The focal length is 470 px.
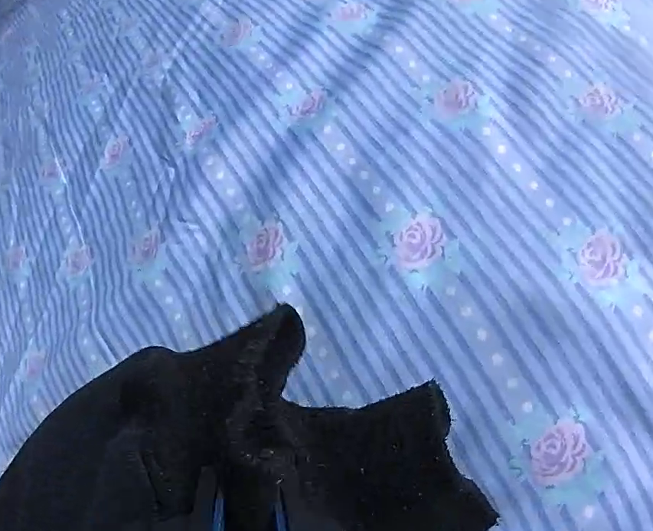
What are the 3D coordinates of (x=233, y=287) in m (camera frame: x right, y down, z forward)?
(-0.039, 0.009, 0.195)

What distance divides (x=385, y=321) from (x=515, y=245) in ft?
0.180

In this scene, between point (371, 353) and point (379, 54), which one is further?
point (379, 54)

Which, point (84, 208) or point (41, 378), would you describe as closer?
point (41, 378)

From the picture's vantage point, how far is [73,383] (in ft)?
0.696

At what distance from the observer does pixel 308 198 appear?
196 mm

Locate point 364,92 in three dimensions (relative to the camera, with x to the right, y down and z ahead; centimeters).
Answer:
(1.9, -7.9, 20.5)

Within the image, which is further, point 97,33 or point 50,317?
point 97,33

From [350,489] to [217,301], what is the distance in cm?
10.4

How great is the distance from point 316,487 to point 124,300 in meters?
0.144

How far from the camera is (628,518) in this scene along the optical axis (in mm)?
113

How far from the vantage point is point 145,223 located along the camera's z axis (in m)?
0.228

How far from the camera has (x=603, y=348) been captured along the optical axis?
13.6cm

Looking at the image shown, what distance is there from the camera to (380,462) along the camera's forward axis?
0.122 metres

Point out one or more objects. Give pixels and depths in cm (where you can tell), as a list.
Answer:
- sheet (469, 131): 18.1 cm
- fuzzy black pants (177, 408)

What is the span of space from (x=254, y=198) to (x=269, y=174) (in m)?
0.013

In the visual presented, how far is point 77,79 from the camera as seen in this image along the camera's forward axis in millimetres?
321

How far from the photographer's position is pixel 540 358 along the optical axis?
0.469 ft
